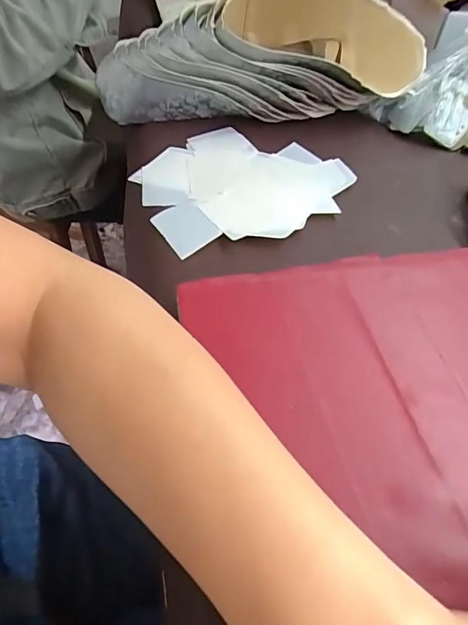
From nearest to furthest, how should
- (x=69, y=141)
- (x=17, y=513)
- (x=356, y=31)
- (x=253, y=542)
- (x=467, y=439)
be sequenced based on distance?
(x=253, y=542) → (x=467, y=439) → (x=17, y=513) → (x=356, y=31) → (x=69, y=141)

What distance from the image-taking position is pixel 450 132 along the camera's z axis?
20.00 inches

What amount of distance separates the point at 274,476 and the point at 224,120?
0.497 m

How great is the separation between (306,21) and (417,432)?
521 mm

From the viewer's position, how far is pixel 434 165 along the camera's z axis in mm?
504

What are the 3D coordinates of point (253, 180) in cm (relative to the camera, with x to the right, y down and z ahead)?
(2.0, -14.2, 47.1)

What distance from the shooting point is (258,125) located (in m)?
0.549

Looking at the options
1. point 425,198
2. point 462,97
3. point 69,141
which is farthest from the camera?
point 69,141

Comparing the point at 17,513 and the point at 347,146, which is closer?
the point at 17,513

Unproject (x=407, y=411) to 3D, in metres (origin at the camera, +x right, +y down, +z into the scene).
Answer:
(0.105, 0.060, 0.266)

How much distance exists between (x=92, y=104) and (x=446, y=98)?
56.4 cm

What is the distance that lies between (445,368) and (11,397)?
109.3 centimetres

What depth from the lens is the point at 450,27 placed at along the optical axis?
0.527m

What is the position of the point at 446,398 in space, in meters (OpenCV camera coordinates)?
(0.133, 0.054, 0.275)

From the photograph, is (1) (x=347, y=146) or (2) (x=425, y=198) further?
(1) (x=347, y=146)

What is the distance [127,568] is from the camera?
35.3 centimetres

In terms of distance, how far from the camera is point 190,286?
329 millimetres

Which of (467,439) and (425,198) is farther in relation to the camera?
(425,198)

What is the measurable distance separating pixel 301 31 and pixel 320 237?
1.120 feet

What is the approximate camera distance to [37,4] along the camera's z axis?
57.4 cm

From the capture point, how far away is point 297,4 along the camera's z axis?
0.521 meters

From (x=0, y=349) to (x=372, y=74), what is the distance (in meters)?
0.711

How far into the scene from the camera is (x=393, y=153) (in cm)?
52.0
